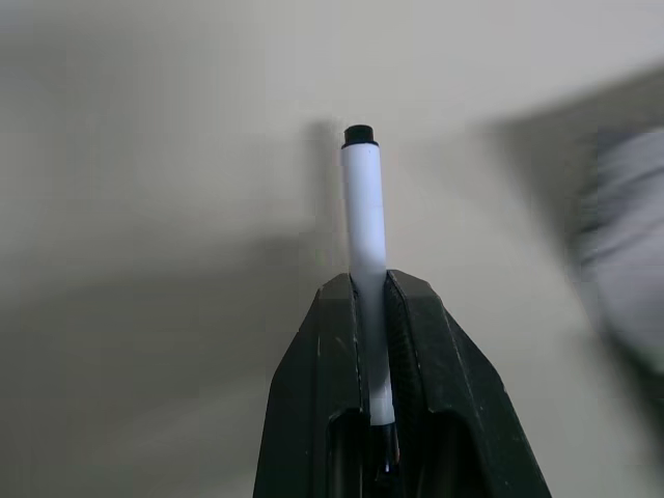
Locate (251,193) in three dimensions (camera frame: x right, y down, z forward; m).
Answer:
(-0.023, -0.016, 0.115)

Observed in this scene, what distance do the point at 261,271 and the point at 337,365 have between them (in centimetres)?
5.1

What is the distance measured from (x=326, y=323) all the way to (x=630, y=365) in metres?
0.103

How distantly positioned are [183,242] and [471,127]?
94mm

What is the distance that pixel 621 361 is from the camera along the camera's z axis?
0.399 feet

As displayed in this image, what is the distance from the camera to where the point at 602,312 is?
0.122 metres

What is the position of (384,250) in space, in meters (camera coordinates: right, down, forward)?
(0.012, 0.000, 0.097)

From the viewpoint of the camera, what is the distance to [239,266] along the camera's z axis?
11.0 cm

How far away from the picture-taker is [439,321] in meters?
0.072

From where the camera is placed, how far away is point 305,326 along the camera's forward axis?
0.246ft

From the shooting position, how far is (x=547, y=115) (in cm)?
13.5

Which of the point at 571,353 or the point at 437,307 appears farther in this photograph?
the point at 571,353

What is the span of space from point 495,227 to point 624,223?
0.040 metres

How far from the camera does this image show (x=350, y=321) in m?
0.074

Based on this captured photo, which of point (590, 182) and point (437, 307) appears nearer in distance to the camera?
point (437, 307)

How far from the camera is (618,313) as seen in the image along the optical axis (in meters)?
0.121

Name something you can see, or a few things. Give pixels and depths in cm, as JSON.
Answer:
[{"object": "white marker", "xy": [363, 209], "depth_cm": 9.5}]

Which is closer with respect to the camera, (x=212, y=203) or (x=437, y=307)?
(x=437, y=307)
